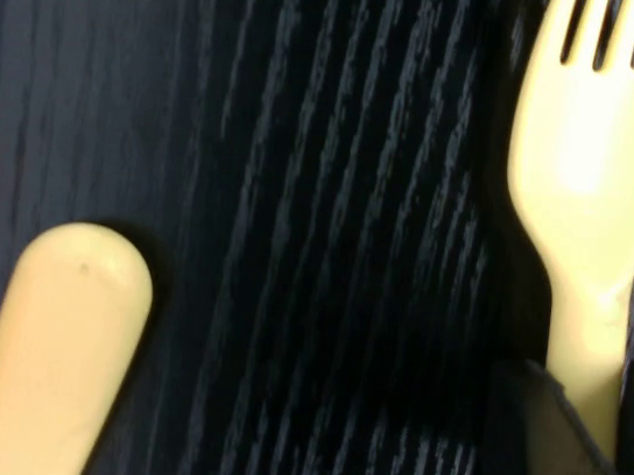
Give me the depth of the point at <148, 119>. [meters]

I'd say 0.119 m.

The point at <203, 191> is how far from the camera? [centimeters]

Approximately 12.1 cm.

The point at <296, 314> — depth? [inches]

Its depth is about 4.9 in.

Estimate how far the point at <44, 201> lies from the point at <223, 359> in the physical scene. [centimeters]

Looks like 4.1 cm.

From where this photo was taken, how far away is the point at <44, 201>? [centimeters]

That's 11.9 cm.

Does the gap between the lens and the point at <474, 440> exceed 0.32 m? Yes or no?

no

